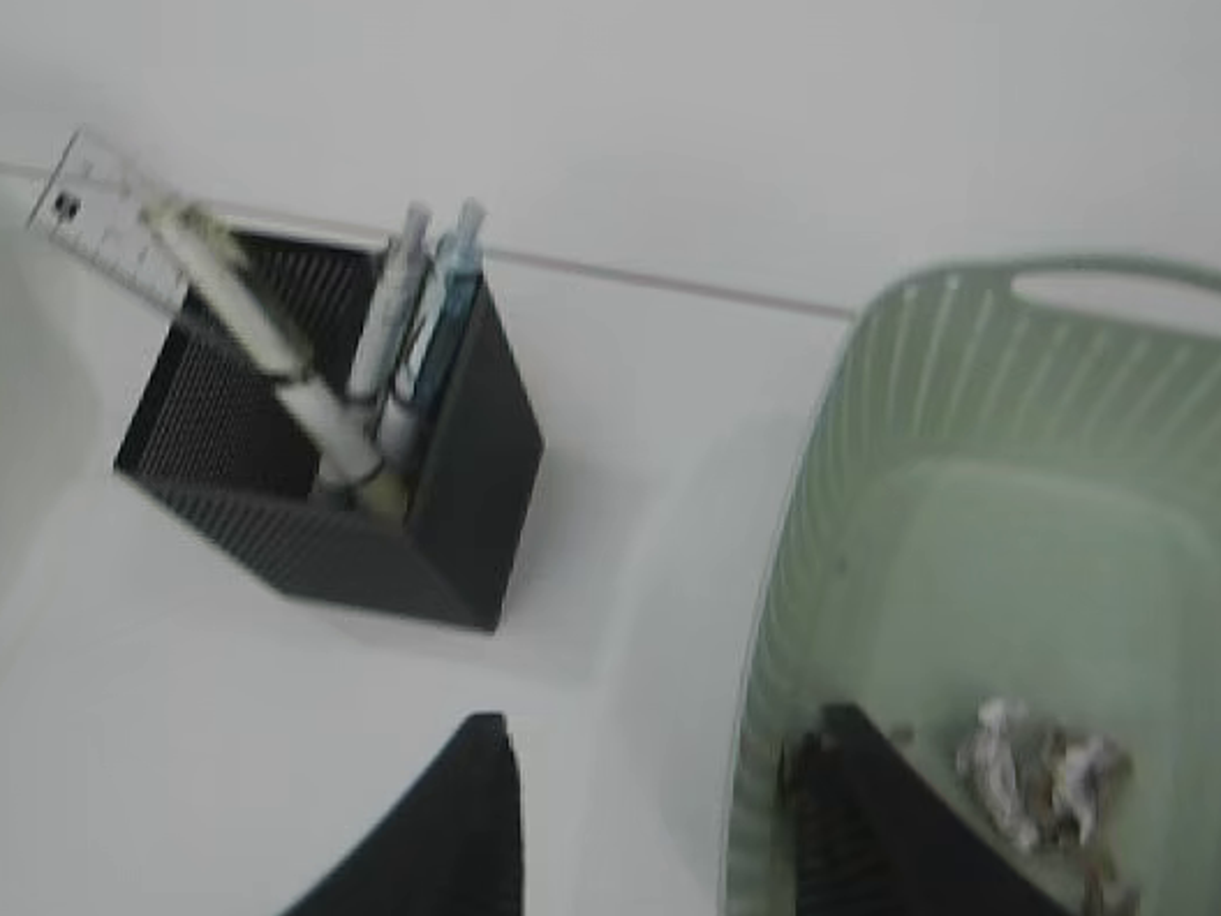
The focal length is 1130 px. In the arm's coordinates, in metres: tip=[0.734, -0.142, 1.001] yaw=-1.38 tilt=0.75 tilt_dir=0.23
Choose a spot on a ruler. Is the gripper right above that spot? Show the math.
Ruler: pixel (116, 225)
Going straight down, the gripper lands at: (671, 835)
Error right in the image: about -0.121 m
Error up in the image: about 0.128 m
Image right, in the arm's axes = (cos(yaw), sin(yaw)) = (cos(-1.38), sin(-1.38)) = (0.190, -0.982)
Image up, in the arm's axes = (-sin(yaw), cos(yaw)) = (0.982, 0.190)
Move = error right * image right + error up * image up = -0.121 * (0.190, -0.982) + 0.128 * (0.982, 0.190) = (0.103, 0.143) m
Target = tip + move = (0.734, -0.142) + (0.103, 0.143) = (0.837, 0.001) m
Length of the move = sqrt(0.103^2 + 0.143^2) = 0.176 m
Lined up (within 0.02 m)? 0.176 >= 0.02, so no
